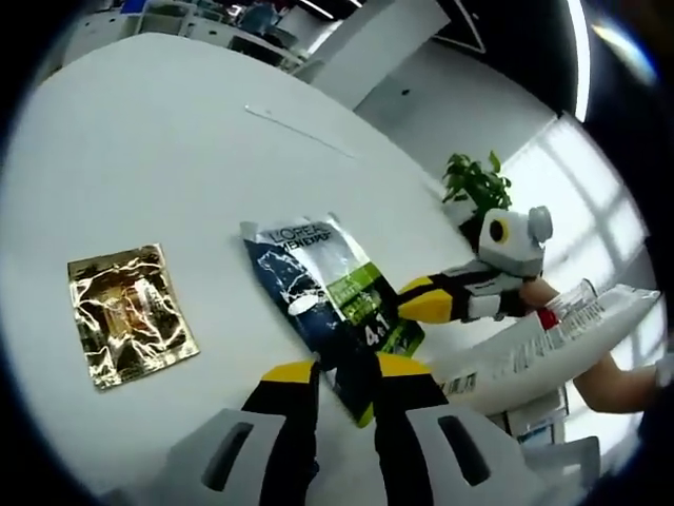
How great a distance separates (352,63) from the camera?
188.6cm

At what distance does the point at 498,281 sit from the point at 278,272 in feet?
0.669

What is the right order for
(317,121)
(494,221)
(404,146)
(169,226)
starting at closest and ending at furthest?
1. (169,226)
2. (494,221)
3. (317,121)
4. (404,146)

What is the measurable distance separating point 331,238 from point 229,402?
0.154 metres

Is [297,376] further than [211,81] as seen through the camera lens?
No

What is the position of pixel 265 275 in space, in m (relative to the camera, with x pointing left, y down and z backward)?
(0.048, 0.014, -0.136)

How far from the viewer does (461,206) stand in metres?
0.813

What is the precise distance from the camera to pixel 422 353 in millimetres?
202

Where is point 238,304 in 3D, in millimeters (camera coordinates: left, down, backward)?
(59, 29, -115)

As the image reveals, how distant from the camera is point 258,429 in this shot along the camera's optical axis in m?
0.049

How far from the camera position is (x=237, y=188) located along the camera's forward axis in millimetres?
164

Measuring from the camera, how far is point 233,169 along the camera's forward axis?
0.172m

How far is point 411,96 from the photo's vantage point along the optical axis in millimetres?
2454

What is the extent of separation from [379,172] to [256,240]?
39.5 cm

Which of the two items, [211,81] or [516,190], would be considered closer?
[211,81]

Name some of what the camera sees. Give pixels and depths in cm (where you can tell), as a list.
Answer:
- gold sachet (130,313)
- dark sachet (329,297): 15.9 cm

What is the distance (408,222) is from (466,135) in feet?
8.172

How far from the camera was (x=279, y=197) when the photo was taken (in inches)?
7.59
